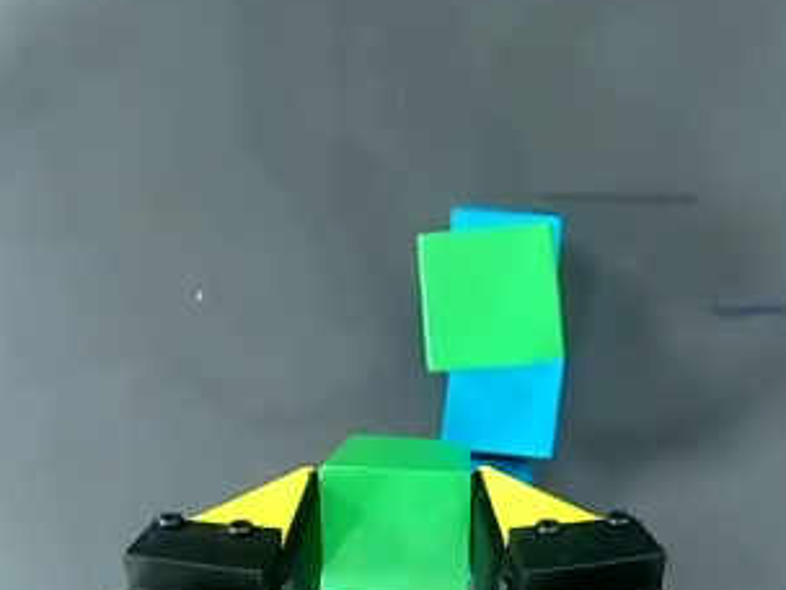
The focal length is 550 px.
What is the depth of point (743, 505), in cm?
15.0
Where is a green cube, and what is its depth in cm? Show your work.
Pixel: (487, 280)
Opposite edges: (484, 228), (496, 367)
Size in pixels = √((496 − 484)² + (367 − 228)²) = 140 px
Actual size ≈ 3.0 cm
Depth = focal length × actual size / size in pixels = 550 × 3.0 / 140 = 11.8 cm
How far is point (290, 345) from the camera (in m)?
0.182
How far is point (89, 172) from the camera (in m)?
0.206
